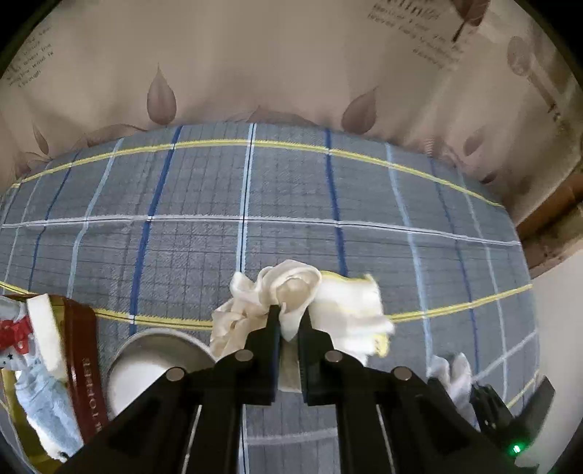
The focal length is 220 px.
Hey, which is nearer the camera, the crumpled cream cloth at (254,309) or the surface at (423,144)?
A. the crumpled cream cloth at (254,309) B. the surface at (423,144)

A. the crumpled cream cloth at (254,309)

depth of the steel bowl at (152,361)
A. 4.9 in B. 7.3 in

A. 4.9 in

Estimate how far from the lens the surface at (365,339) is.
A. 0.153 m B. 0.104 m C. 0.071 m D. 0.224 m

A. 0.153 m

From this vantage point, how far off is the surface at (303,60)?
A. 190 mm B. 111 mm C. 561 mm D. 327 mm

A. 190 mm

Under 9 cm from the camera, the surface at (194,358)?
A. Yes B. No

B. No

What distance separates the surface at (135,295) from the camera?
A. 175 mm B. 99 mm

A. 175 mm

